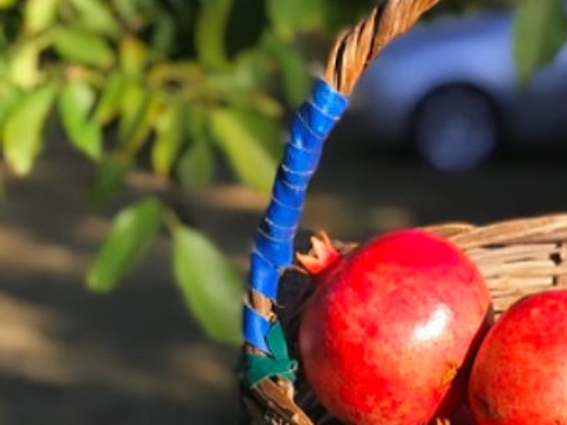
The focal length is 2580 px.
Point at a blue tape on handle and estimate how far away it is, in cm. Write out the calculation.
Position in the image: (290, 201)
Edges: (245, 340), (323, 81)
Size in the image = √((323 − 245)² + (340 − 81)²) = 270 px
Physical size ≈ 13.3 cm
Distance from the camera = focal length × physical size ÷ size in the image = 2580 × 13.3 ÷ 270 = 127.1 cm
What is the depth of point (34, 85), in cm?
139.9
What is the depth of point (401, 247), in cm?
131.9
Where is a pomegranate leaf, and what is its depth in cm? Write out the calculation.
Position in the image: (208, 284)
Edges: (181, 225), (234, 343)
Size in the image = √((234 − 181)² + (343 − 225)²) = 129 px
Physical size ≈ 6.9 cm
Distance from the camera = focal length × physical size ÷ size in the image = 2580 × 6.9 ÷ 129 = 138.0 cm
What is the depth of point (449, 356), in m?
1.32
